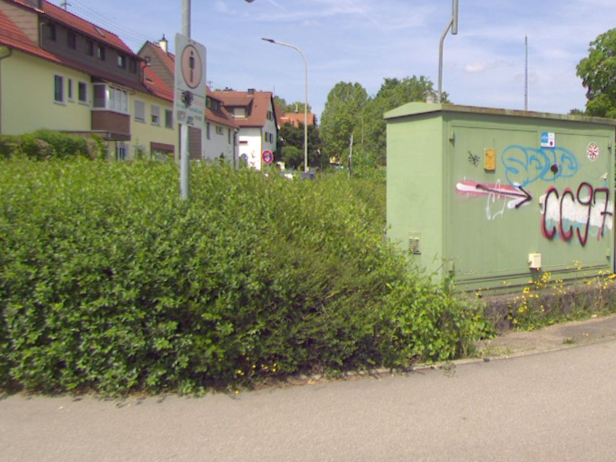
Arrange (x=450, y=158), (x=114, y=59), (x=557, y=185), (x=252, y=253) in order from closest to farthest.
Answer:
(x=252, y=253) → (x=450, y=158) → (x=557, y=185) → (x=114, y=59)

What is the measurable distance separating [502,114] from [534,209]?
104cm

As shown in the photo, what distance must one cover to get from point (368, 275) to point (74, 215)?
2086 millimetres

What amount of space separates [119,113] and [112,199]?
36.7 meters

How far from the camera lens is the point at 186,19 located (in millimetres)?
5117

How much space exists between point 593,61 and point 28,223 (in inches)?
2592

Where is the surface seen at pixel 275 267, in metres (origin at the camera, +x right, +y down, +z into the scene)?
(-0.21, 0.23, 4.98)

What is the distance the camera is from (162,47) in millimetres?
60858

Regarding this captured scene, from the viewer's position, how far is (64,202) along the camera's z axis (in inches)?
205

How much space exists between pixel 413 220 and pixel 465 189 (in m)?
0.60

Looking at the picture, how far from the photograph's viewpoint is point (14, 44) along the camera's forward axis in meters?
31.2

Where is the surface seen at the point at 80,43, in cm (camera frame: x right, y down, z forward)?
(-1148, -925, 3794)

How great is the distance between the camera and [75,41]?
3748cm

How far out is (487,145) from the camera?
694 centimetres

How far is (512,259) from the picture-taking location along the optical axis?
23.6ft

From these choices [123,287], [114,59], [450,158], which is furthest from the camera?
[114,59]

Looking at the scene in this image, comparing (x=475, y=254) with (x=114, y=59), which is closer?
(x=475, y=254)

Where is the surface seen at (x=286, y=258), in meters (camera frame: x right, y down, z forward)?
(-0.13, 0.18, 5.04)

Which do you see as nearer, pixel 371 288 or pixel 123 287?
pixel 123 287

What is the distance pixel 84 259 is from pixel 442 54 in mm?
4110

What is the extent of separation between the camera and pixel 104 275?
4.78m

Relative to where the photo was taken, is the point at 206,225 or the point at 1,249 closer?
the point at 1,249

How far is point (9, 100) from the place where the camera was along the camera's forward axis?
3155 centimetres
